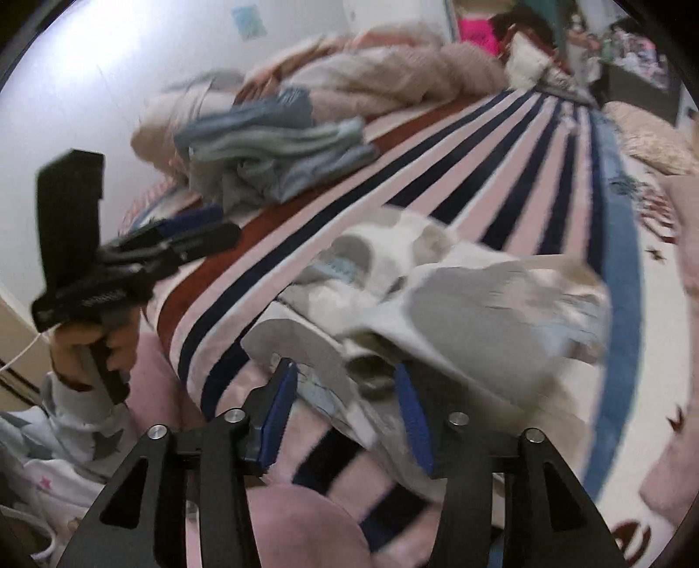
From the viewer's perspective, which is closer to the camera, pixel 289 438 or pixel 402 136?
pixel 289 438

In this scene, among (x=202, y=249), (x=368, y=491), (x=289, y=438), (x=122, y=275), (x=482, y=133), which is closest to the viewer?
(x=122, y=275)

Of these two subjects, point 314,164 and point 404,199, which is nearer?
point 404,199

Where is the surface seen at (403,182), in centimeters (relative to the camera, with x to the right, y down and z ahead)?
(9.1, -17.1, 37.1)

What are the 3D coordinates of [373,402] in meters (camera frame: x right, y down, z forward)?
(0.018, 0.064, 0.153)

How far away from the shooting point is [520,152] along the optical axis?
0.373 m

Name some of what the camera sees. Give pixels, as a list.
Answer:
- star-print sleeve (83, 424)
- pants (437, 306)

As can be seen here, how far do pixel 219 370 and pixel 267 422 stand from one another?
203 millimetres

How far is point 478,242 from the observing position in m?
0.264

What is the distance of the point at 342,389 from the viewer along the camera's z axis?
0.170 m

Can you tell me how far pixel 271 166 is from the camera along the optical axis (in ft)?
1.201

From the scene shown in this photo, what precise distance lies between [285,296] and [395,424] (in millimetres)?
132

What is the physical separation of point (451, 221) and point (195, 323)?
1.096 ft

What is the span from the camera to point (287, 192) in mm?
394

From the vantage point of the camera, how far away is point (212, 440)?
0.062 meters

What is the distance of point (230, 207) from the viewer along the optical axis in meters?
0.392

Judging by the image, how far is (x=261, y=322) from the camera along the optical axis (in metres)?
0.204

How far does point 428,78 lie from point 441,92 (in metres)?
0.086
